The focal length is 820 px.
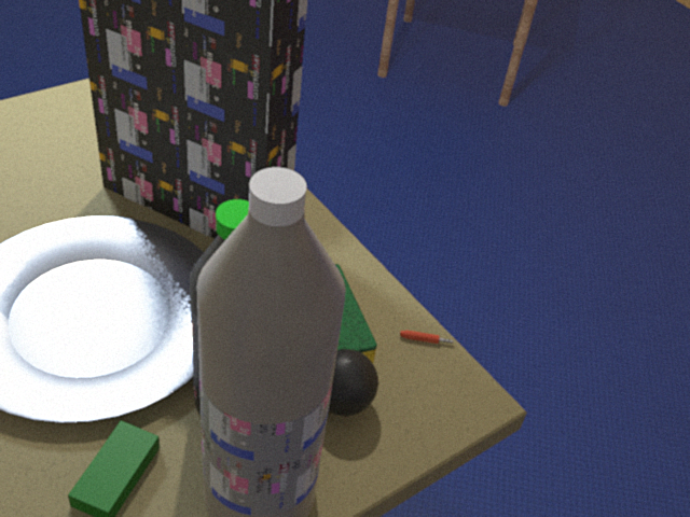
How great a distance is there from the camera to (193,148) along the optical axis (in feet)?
2.56

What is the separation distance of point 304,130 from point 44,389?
166.4 centimetres

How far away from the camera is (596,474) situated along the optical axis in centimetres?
157.1

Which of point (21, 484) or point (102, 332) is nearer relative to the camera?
point (21, 484)

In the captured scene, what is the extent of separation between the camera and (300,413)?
51.2 centimetres

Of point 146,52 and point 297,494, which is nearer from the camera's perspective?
point 297,494

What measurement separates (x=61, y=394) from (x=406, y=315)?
32.4cm

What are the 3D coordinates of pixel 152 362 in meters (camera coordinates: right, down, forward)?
(-0.168, 0.091, 0.716)

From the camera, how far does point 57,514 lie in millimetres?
616

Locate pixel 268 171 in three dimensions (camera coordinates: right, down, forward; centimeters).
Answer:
(-4.1, -4.7, 44.0)

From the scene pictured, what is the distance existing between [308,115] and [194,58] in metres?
1.64

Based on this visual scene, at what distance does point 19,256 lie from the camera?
785 mm

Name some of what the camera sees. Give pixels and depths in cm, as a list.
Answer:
- ball [353,383]: 67.0 cm
- plug [424,337]: 77.1 cm
- block [114,471]: 62.7 cm
- bottle [266,355]: 46.3 cm

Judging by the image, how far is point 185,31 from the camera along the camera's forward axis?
69.7 centimetres

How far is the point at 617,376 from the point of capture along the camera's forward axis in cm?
175.2

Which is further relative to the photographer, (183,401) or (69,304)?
(69,304)

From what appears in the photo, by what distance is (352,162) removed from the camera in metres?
2.19

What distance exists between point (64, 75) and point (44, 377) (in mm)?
1847
